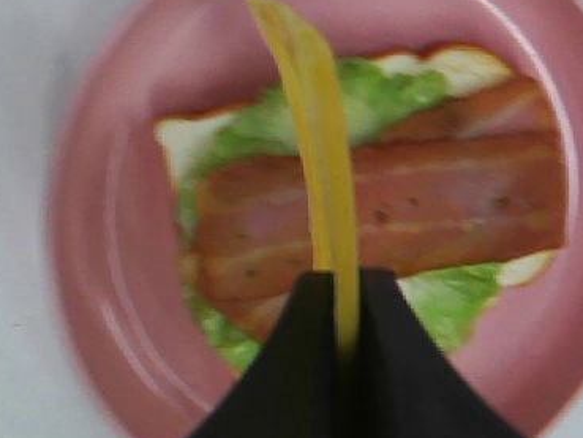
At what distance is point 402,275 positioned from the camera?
259 mm

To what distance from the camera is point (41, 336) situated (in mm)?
278

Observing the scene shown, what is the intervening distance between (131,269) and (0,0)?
0.325 ft

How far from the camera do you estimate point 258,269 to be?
9.90 inches

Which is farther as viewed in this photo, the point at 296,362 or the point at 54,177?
the point at 54,177

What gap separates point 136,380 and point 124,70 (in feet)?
0.337

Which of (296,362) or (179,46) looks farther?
(179,46)

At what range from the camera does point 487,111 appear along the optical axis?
0.261 metres

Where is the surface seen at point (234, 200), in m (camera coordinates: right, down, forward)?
(-0.018, -0.006, 0.248)

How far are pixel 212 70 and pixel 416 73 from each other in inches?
2.78

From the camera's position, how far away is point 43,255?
27.4 cm

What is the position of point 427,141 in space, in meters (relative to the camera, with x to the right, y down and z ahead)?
(0.045, -0.025, 0.255)

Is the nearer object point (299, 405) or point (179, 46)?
point (299, 405)

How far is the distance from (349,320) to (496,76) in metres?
0.186

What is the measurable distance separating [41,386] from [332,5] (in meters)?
0.164

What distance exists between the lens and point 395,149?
9.95 inches

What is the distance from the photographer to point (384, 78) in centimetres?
25.7

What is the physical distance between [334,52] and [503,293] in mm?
111

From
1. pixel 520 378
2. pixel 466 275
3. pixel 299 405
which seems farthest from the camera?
pixel 520 378

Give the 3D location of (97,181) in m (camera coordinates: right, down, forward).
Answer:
(-0.064, -0.013, 0.262)

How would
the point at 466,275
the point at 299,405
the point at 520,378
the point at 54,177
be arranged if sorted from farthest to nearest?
the point at 520,378
the point at 466,275
the point at 54,177
the point at 299,405

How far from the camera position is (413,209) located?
25.5 centimetres

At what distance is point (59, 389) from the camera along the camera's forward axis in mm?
281
